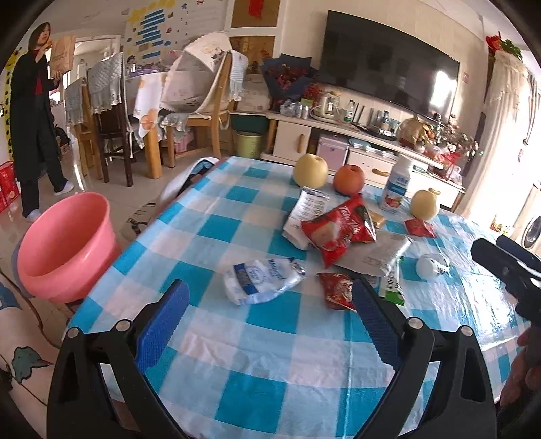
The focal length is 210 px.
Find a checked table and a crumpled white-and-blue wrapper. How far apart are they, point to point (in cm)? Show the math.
Checked table: at (271, 355), depth: about 17.7 cm
Crumpled white-and-blue wrapper: at (262, 280), depth: about 22.7 cm
Gap in the image plane: about 6.8 cm
Depth gap = 22.7 - 17.7 = 5.0 cm
Straight-line distance = sqrt(gap in the image plane^2 + depth gap^2) = sqrt(6.8^2 + 5.0^2) = 8.4 cm
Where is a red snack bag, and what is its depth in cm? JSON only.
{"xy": [338, 233], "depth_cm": 27.9}
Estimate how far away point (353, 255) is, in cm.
27.6
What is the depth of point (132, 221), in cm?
57.8
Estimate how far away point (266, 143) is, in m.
1.569
